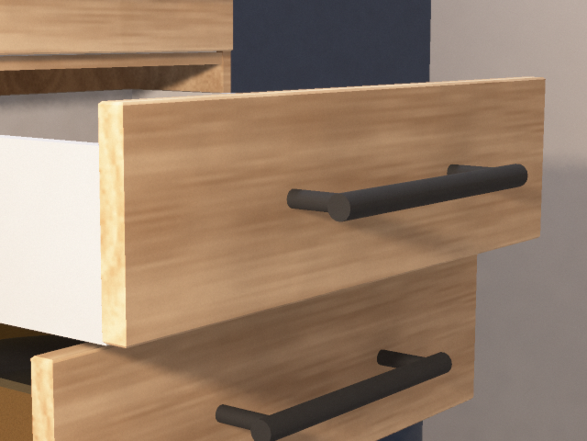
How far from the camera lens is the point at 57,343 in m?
0.802

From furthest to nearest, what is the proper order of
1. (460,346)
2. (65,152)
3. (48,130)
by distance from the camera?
(48,130), (460,346), (65,152)

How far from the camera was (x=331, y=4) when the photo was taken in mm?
5476

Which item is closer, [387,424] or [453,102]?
[453,102]

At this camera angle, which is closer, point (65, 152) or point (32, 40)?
point (65, 152)

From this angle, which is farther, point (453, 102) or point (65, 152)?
point (453, 102)

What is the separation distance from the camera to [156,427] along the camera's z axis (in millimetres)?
528

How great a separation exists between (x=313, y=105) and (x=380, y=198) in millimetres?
50

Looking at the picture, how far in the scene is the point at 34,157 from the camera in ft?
1.560

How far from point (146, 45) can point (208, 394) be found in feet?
0.895

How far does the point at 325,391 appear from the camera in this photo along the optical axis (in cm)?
62.0

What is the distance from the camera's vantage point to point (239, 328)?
564mm

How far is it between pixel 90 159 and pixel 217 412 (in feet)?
0.487

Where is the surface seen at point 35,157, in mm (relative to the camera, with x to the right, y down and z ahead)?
(-95, -23, 475)

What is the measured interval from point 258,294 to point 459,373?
0.796 feet

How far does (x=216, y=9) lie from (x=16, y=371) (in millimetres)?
250

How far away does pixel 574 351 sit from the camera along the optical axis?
1.145m

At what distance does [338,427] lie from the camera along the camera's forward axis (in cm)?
63.2

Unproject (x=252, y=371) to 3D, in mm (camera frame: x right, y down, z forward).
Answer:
(-18, 67, 574)

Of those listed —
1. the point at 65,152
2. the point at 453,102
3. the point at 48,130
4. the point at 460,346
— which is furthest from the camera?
the point at 48,130

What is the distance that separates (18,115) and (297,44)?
4648 millimetres

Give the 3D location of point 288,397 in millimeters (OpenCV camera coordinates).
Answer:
(-2, 81, 597)

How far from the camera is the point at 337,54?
18.148ft
